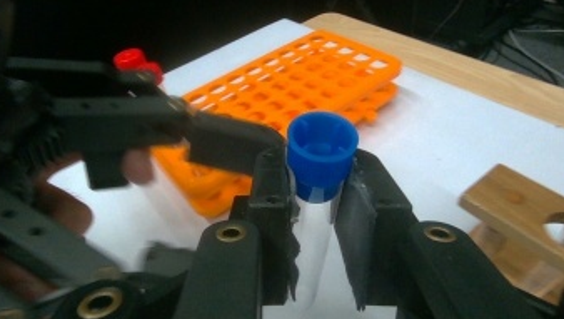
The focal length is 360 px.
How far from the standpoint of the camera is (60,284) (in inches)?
3.72

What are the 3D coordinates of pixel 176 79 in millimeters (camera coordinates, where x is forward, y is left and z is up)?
(479, 140, 106)

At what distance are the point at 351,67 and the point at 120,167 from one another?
10.85 inches

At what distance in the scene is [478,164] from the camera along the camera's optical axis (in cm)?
31.1

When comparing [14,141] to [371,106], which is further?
[371,106]

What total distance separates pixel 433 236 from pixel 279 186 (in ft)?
0.098

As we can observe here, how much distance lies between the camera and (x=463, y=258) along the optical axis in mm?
56

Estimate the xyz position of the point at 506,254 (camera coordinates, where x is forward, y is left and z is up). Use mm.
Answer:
(229, -142, -60)

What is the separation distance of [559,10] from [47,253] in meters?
2.243

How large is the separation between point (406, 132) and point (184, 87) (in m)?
0.277

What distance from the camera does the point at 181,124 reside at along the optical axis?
0.146m

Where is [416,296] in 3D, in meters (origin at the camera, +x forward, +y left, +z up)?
(0.064, -0.024, -0.024)

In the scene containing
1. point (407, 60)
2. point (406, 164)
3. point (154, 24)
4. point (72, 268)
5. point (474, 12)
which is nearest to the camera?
point (72, 268)

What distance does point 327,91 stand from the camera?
13.24 inches

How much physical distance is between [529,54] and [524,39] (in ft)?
0.454

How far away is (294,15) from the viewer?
150.4 cm

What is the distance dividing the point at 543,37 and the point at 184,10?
1.567 meters

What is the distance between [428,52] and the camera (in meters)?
0.489

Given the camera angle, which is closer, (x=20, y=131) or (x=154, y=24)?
(x=20, y=131)

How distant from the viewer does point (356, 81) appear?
13.39 inches

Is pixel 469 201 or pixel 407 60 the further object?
pixel 407 60

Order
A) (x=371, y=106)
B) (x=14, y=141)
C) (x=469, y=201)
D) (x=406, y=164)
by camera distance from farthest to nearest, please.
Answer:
(x=371, y=106) > (x=406, y=164) > (x=469, y=201) > (x=14, y=141)

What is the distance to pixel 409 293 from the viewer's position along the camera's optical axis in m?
0.066
